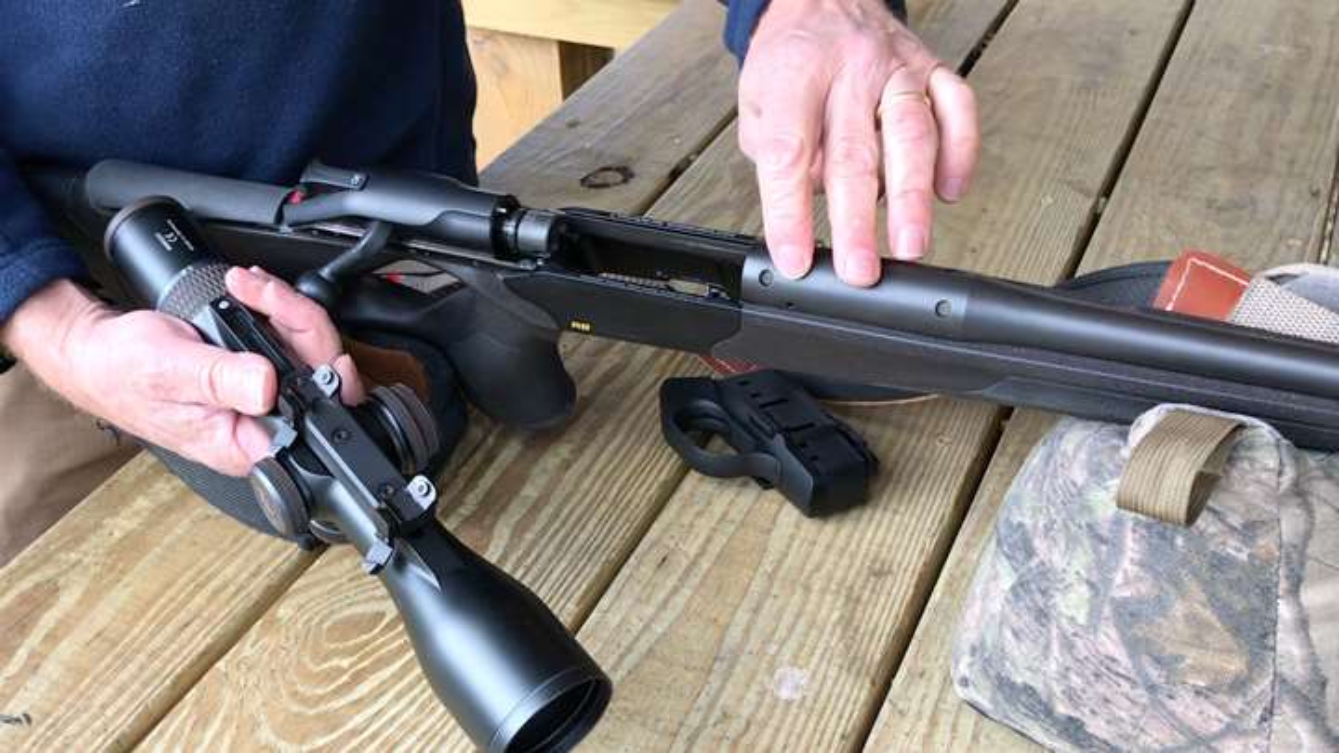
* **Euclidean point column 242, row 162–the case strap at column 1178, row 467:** 55.1 cm.
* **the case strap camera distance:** 77.5 cm.
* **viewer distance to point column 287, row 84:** 109.1 cm.
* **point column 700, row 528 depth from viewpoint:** 96.0 cm.
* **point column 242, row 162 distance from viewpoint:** 109.9 cm.
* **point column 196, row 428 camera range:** 91.7 cm.
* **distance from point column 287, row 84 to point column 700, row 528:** 34.0 cm.
